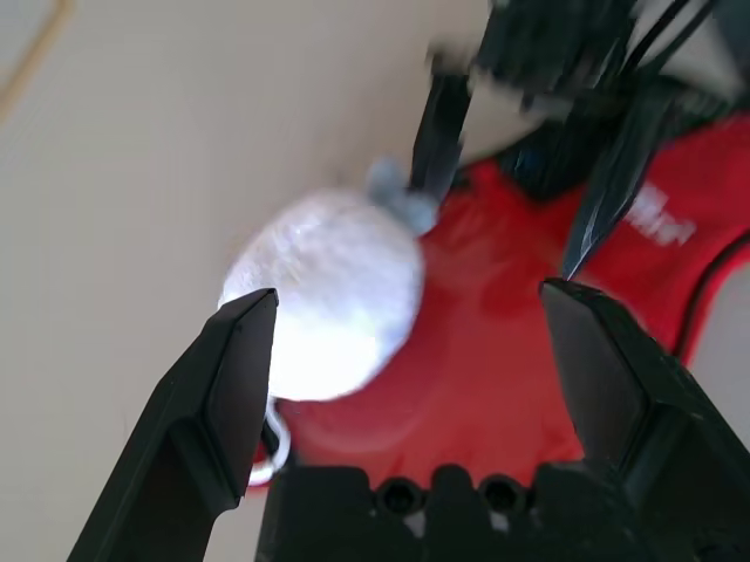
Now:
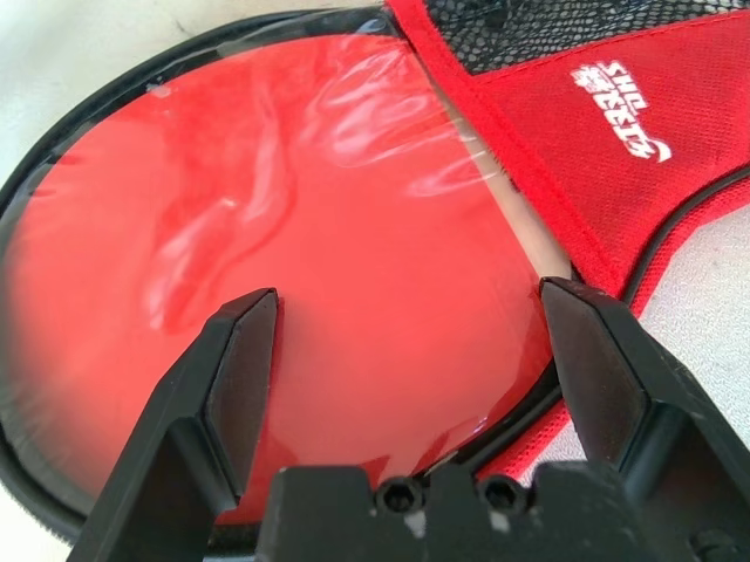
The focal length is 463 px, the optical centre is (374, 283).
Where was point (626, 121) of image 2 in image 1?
[664, 222]
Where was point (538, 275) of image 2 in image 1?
hidden
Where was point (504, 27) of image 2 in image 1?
[564, 158]
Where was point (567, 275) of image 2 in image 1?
hidden
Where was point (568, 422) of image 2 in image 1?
hidden
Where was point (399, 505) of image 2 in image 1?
on the gripper
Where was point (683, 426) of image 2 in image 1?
on the gripper
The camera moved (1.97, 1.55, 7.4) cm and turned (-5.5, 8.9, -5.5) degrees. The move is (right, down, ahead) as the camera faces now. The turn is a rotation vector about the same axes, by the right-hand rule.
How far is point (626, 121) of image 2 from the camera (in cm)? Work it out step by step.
Same point in image 1: (664, 222)
Lens distortion: small
Without the rotation = (664, 222) rotated by (5.5, -8.9, 5.5) degrees = (581, 206)
Disparity in y = 206 − 121 = 85 px
Pixels from centre = 206 − 283 = -77 px
Depth = (focal length × move down − pixels from centre × move ahead) / disparity = (463 × 1.55 − (-77) × 7.4) / 85 = (717.65 − (-569.8)) / 85 = 1287.45 / 85 = 15.1 cm
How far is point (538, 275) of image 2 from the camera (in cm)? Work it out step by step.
Same point in image 1: hidden, so can't triangulate
Depth ≈ 13.6 cm
